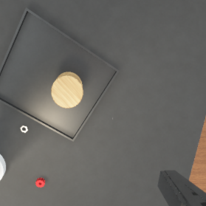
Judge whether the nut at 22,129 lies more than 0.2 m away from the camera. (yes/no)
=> yes
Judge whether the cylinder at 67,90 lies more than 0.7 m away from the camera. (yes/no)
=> no
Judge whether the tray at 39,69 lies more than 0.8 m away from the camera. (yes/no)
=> no
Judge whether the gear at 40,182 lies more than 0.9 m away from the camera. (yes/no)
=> no
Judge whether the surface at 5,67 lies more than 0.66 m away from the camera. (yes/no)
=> no
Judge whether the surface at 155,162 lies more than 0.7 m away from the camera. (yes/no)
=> no
